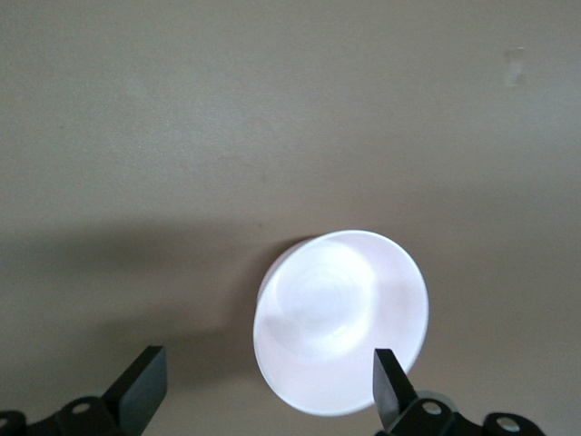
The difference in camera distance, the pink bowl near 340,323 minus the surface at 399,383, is 0.150 m.
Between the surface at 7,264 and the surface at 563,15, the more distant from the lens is the surface at 563,15.
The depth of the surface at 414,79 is 0.267 m.
